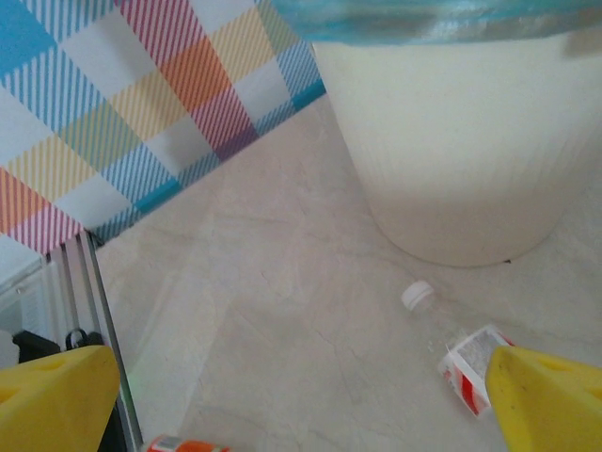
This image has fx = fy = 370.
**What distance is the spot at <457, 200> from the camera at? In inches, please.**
11.8 in, roughly.

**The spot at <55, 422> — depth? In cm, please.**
7.1 cm.

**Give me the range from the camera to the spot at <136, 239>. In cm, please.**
Estimated at 58.8 cm.

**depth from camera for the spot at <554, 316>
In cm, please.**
Close to 35.1 cm.

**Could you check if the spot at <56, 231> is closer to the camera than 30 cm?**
No

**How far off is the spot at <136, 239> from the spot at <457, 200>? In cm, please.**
Best guess: 48.4 cm.

